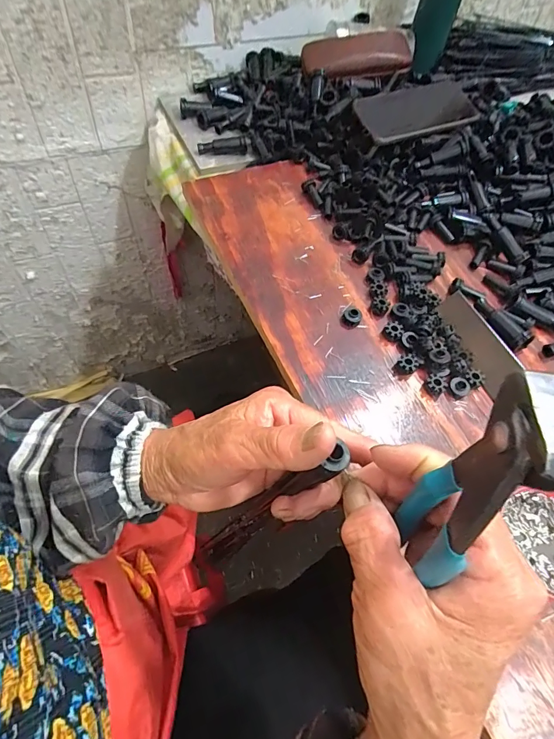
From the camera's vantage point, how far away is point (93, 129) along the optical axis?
63.7 cm

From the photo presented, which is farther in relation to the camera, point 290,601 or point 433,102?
point 433,102

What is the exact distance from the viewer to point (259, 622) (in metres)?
0.446

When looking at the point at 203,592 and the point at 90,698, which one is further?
the point at 203,592

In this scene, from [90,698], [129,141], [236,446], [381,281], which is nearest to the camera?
[236,446]

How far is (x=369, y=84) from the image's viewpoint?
0.580 metres

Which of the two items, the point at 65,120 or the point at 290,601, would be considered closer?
the point at 290,601

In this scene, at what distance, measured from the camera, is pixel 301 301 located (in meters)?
0.426

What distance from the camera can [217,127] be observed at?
590 mm

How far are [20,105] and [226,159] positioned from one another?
1.009ft

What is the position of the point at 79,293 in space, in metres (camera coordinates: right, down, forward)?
(-0.439, -0.168, 0.894)

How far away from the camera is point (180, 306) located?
1.085 m

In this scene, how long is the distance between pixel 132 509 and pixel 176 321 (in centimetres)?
92.0

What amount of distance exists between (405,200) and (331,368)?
26.9cm

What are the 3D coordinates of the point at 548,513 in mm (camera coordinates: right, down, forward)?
(219, 116, 324)

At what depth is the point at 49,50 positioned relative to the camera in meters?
0.535

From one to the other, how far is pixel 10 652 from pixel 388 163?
600 mm

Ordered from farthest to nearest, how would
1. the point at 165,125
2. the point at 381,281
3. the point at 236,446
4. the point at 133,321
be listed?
the point at 133,321 > the point at 165,125 > the point at 381,281 > the point at 236,446

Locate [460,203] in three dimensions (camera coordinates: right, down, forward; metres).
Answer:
(0.230, -0.209, 0.506)

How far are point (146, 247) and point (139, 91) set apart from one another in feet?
0.984

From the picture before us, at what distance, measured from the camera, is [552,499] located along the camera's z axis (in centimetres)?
32.8

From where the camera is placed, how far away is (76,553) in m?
0.264

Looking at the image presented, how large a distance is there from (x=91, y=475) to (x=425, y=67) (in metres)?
0.766
